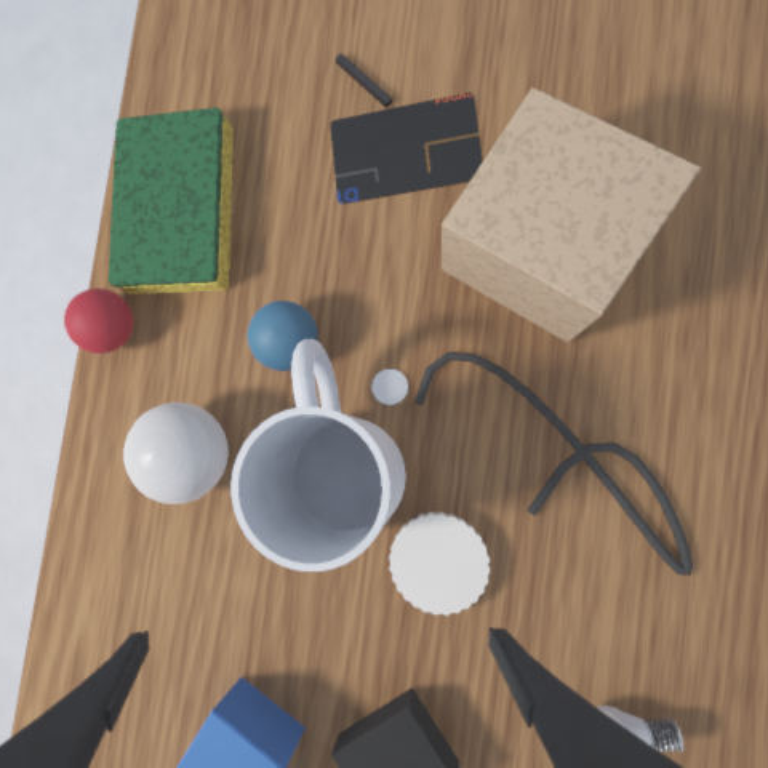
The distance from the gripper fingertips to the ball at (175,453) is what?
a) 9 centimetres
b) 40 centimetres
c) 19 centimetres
c
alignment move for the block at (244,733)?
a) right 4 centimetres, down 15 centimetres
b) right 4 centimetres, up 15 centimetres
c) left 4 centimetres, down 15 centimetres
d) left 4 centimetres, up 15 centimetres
c
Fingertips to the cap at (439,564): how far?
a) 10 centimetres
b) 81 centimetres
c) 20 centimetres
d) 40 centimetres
c
